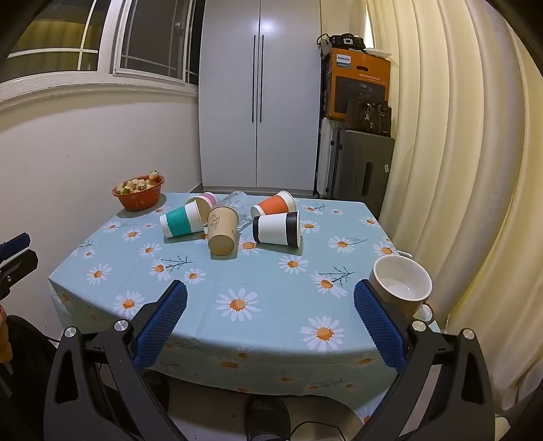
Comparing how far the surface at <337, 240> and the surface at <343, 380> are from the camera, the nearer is the surface at <343, 380>.
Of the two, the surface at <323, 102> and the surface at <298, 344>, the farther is the surface at <323, 102>.
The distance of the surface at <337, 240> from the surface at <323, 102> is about 1453 millimetres.
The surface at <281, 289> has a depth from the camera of 327 millimetres.
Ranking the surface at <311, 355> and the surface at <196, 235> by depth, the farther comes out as the surface at <196, 235>.
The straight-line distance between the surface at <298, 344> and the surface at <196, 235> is 330 millimetres.
